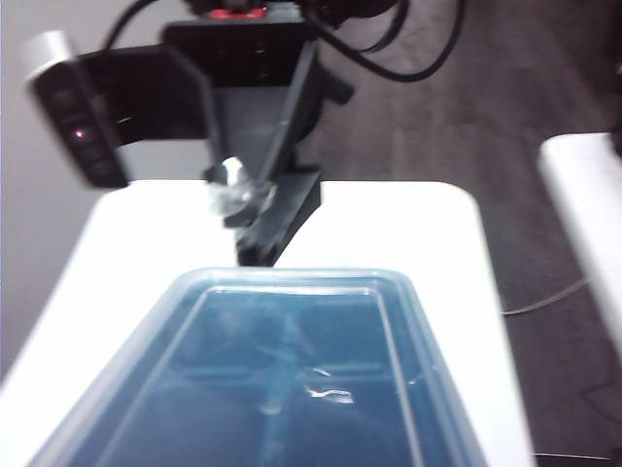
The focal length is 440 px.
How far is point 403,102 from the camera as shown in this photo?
2.398m

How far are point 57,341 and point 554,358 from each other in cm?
130.5

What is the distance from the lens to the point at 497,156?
78.90 inches

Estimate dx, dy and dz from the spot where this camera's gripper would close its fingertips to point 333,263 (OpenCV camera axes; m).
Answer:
(0.025, -0.007, 0.386)

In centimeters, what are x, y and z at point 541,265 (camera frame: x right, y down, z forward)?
(77.5, 10.6, 154.4)

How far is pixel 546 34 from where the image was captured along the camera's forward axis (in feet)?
9.420

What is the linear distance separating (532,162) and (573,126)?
38.4 cm

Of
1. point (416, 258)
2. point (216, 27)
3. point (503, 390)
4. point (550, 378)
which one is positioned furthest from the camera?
point (550, 378)

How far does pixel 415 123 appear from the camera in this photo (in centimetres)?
224.8

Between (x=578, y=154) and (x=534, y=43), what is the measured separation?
2.756 metres

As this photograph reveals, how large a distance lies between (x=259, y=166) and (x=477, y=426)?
11.83 inches

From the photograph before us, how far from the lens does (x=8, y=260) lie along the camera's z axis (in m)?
0.772

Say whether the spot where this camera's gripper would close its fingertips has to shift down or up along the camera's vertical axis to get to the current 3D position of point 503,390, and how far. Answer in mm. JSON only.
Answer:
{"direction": "down", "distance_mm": 92}

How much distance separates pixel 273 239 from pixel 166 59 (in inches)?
3.40

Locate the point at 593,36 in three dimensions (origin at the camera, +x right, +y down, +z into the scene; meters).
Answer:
(1.744, -1.261, 2.809)

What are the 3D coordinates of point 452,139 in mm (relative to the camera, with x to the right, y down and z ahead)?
(639, -456, 2123)

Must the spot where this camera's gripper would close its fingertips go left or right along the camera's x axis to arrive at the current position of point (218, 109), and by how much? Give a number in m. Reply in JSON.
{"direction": "left", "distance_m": 0.031}

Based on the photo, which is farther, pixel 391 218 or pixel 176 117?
pixel 391 218

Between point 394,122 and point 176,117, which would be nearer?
point 176,117

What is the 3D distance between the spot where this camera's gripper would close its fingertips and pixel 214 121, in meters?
0.117

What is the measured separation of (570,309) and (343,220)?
47.10 inches

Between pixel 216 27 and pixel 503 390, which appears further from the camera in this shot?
pixel 503 390

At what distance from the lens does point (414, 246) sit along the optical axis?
19.43 inches

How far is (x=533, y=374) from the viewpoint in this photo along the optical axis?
1.269 m

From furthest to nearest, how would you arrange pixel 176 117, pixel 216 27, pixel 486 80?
pixel 486 80
pixel 176 117
pixel 216 27

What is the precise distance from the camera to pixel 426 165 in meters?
1.990

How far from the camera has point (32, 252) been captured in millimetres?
795
